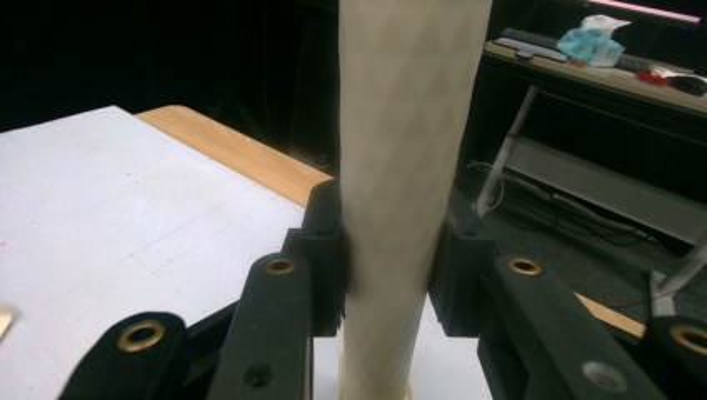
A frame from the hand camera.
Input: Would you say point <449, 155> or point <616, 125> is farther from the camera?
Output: point <616, 125>
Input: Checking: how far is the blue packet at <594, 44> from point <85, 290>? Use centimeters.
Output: They're about 118.6 centimetres apart.
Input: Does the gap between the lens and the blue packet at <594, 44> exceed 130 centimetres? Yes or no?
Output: No
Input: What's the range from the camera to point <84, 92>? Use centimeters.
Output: The depth is 104.6 centimetres.
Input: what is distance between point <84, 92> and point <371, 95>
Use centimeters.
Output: 129.1 centimetres or so.
